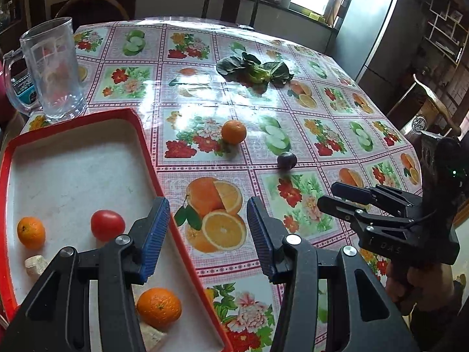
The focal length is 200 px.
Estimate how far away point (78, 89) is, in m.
0.25
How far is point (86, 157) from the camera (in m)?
0.22
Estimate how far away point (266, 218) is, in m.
0.10
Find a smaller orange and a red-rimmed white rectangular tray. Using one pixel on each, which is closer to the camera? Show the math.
Smaller orange: at (232, 131), depth: about 26.2 cm
Red-rimmed white rectangular tray: at (64, 172), depth: about 19.9 cm
Compare the depths: 19.9 < 26.2
Closer: red-rimmed white rectangular tray
